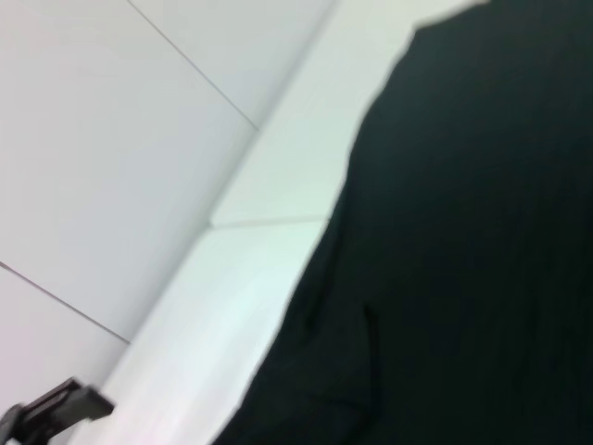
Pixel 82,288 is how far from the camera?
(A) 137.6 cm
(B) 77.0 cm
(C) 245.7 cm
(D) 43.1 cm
B
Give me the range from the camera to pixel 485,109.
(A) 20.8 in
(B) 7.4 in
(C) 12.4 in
A
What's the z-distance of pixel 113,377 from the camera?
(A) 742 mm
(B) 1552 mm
A
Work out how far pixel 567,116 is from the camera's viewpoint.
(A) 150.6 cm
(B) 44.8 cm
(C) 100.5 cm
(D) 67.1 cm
B
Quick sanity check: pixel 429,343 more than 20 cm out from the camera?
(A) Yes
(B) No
A
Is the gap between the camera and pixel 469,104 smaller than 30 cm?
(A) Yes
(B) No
B
